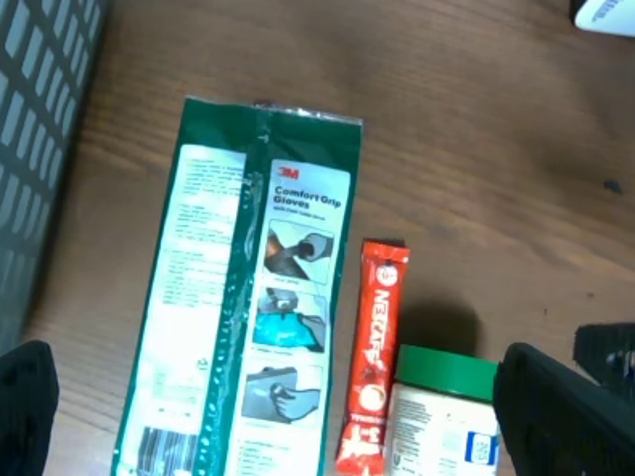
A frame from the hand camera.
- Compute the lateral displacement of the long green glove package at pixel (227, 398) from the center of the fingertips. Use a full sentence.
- Measured sideways from the fingers, the position of the long green glove package is 2.9 centimetres to the left.
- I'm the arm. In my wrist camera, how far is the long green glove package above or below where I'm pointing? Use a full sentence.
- For the arm to point straight at the long green glove package, its up/down shift in the gripper's own frame is 20.3 centimetres down.
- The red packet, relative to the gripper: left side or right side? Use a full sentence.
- The red packet lies to the gripper's right.
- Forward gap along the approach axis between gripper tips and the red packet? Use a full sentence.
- The forward offset of the red packet from the gripper's fingertips along the gripper's pointing direction is 24.8 centimetres.
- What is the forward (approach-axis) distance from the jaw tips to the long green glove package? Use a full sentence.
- The gripper's remaining advance to be level with the long green glove package is 17.6 centimetres.
